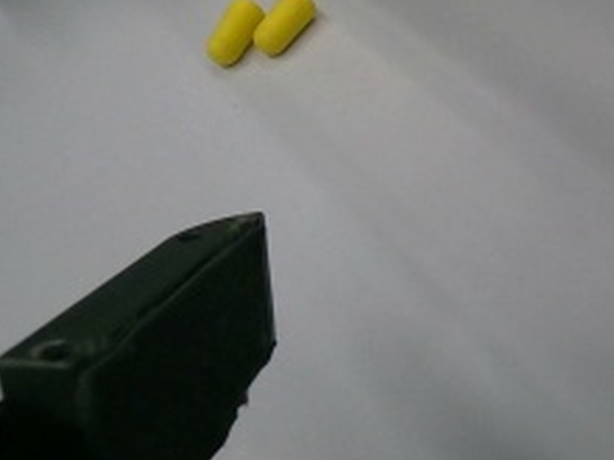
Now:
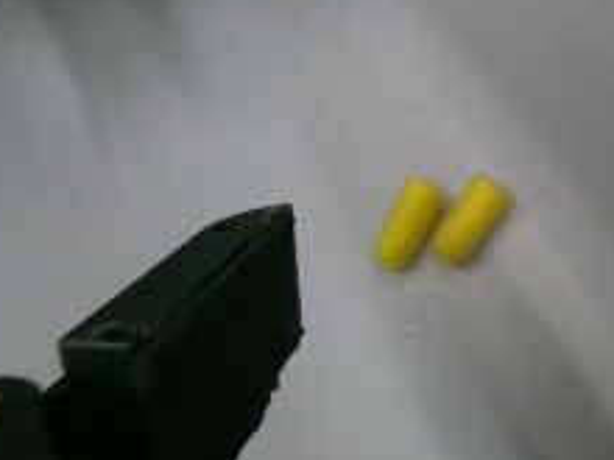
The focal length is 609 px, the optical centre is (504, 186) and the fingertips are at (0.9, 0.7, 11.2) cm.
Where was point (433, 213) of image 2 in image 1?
[255, 19]
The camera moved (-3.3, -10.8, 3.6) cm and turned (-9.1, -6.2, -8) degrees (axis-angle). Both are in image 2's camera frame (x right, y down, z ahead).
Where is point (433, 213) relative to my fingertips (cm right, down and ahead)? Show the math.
Match in image 1: (255, 19)
Lens distortion: small
Corrected for the turn = (255, 19) rotated by (9.1, 6.2, 8) degrees = (349, -112)
Disparity in y = -112 − 213 = -325 px
Pixels from centre = -112 − 186 = -298 px
Depth = (focal length × move down − pixels from centre × move ahead) / disparity = (609 × (-10.8) − (-298) × 3.6) / (-325) = (-6577.2 − (-1072.8)) / (-325) = -5504.4 / (-325) = 16.9 cm
Right of the camera = (x − centre x) × depth / focal length = (433 − 504) × 16.9 / 609 = -2.0 cm
Down from the camera = (y − centre y) × depth / focal length = (213 − 186) × 16.9 / 609 = 0.7 cm
Offset = (right, down, depth) − fingertips = (-2.0, 0.7, 16.9) − (0.9, 0.7, 11.2) = (-2.9, 0.0, 5.7) cm
Between the fingers? no
